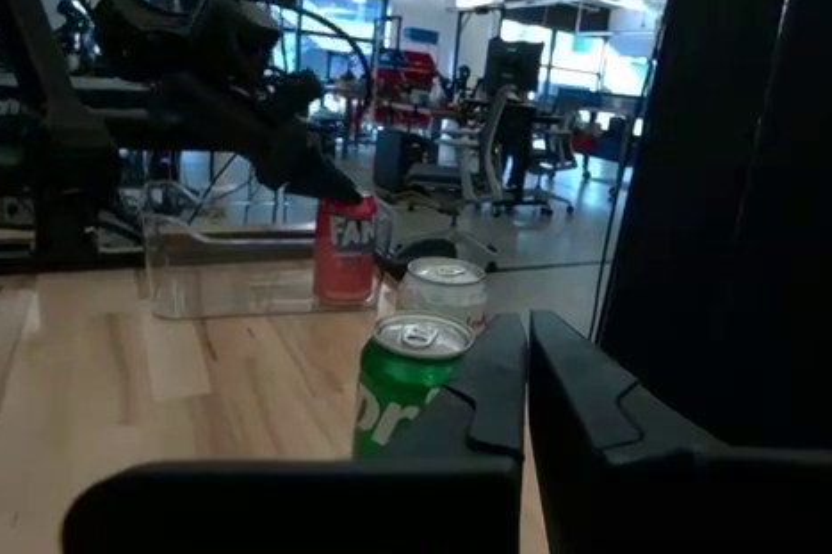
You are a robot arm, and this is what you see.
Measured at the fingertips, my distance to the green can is 8 inches.
